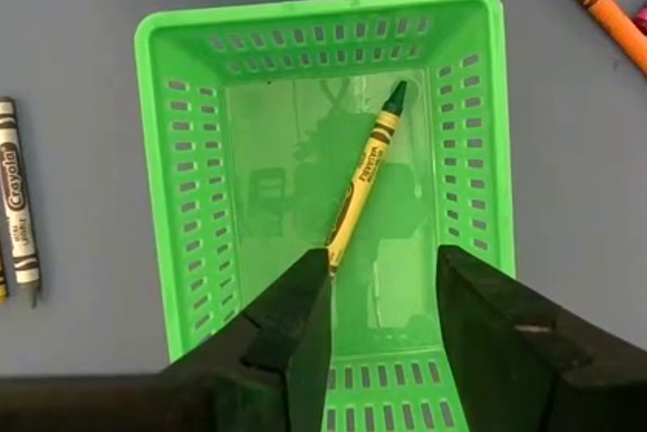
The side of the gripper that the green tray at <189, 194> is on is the left.
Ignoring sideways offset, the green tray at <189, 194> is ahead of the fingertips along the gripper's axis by 68 millimetres.
